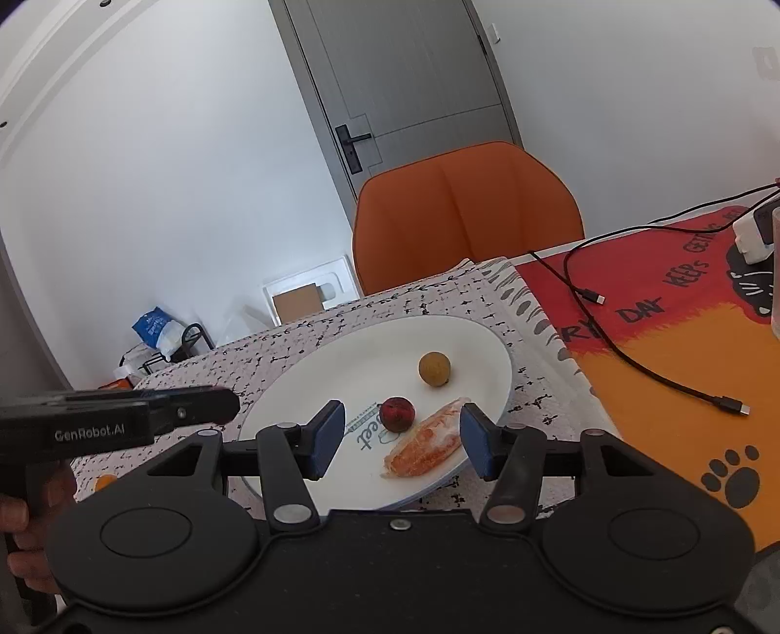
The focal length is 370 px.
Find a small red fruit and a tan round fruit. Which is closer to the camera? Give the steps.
Small red fruit: at (396, 413), depth ~ 24.6 cm
Tan round fruit: at (434, 369), depth ~ 27.3 cm
Compare the depths: 24.6 < 27.3
Closer to the camera: small red fruit
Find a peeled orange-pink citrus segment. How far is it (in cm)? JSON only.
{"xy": [425, 447], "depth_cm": 20.7}
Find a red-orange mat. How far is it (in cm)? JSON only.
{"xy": [683, 342], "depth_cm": 23.1}
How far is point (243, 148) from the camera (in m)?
1.49
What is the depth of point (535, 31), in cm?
87.5
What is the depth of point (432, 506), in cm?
19.3
